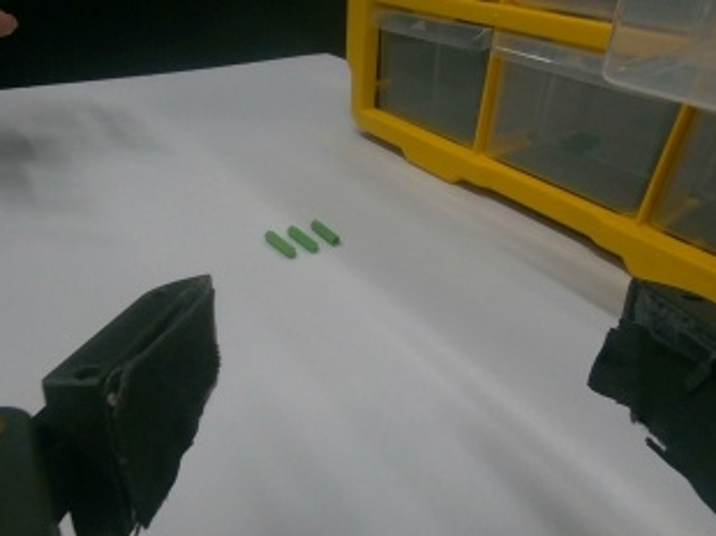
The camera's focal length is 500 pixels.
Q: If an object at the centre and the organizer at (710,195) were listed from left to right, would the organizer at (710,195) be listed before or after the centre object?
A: after
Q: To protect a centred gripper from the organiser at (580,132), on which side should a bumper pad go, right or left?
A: right
